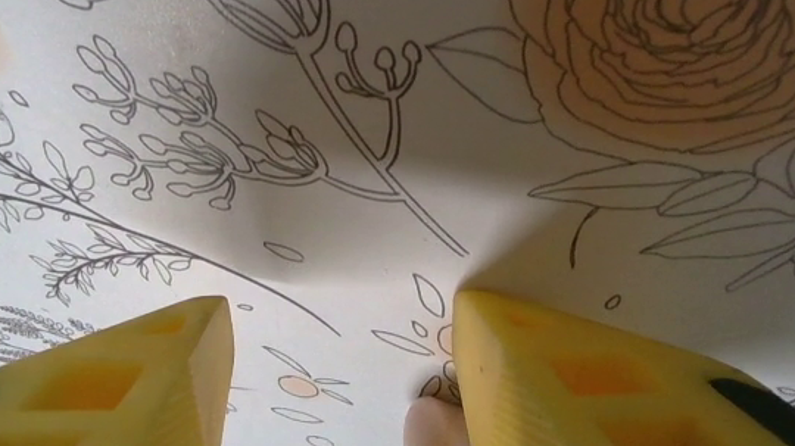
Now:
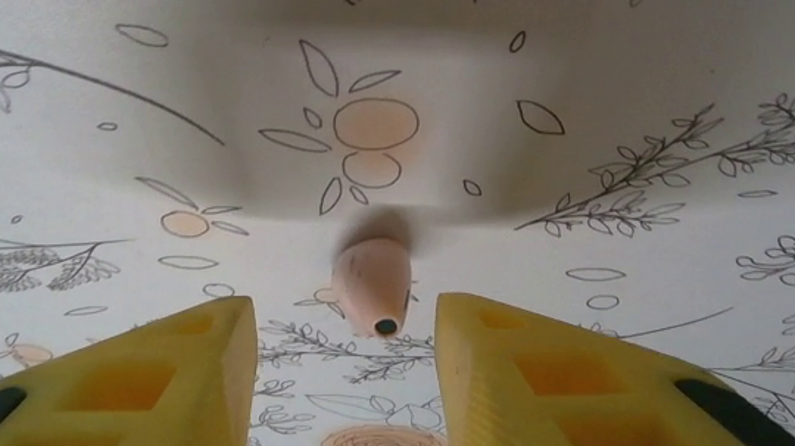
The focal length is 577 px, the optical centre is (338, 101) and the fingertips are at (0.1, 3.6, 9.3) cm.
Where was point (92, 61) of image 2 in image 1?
[240, 262]
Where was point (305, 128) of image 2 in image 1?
[412, 336]
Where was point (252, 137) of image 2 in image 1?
[365, 334]
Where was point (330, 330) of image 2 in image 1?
out of view
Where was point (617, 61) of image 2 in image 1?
[714, 330]
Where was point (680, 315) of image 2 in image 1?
out of view
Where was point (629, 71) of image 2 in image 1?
[727, 340]
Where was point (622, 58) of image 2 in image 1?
[718, 329]
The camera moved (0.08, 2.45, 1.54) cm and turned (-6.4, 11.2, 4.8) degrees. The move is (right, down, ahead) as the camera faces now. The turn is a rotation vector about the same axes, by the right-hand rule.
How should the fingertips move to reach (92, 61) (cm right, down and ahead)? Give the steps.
In image 1: (240, 262)
Lens distortion: small
Corrected for the turn = (240, 262) rotated by (6.4, -11.2, -4.8) degrees = (135, 213)
Shift in y = 213 - 61 = 152 px
Pixels from centre = 213 - 101 = 112 px
Depth = (focal length × move down - pixels from centre × move ahead) / shift = (577 × 2.45 - 112 × 1.54) / 152 = (1413.65 - 172.48) / 152 = 1241.17 / 152 = 8.2 cm
Right of the camera = (x - centre x) × depth / focal length = (92 - 338) × 8.2 / 577 = -3.5 cm
Down from the camera = (y - centre y) × depth / focal length = (61 - 101) × 8.2 / 577 = -0.6 cm
From the fingertips = (right, down, depth) - fingertips = (-3.5, -0.6, 8.2) - (0.1, 3.6, 9.3) = (-3.6, -4.2, -1.1) cm
Between the fingers? no
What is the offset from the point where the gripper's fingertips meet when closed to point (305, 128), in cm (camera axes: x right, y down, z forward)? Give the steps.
In image 1: (412, 336)
Lens distortion: small
Corrected for the turn = (412, 336) rotated by (6.4, -11.2, -4.8) degrees = (314, 260)
Shift in y = 260 - 128 = 132 px
Pixels from centre = 260 - 101 = 159 px
Depth = (focal length × move down - pixels from centre × move ahead) / shift = (577 × 2.45 - 159 × 1.54) / 132 = (1413.65 - 244.86) / 132 = 1168.79 / 132 = 8.9 cm
Right of the camera = (x - centre x) × depth / focal length = (305 - 338) × 8.9 / 577 = -0.5 cm
Down from the camera = (y - centre y) × depth / focal length = (128 - 101) × 8.9 / 577 = 0.4 cm
From the fingertips = (right, down, depth) - fingertips = (-0.5, 0.4, 8.9) - (0.1, 3.6, 9.3) = (-0.6, -3.2, -0.4) cm
Between the fingers? no
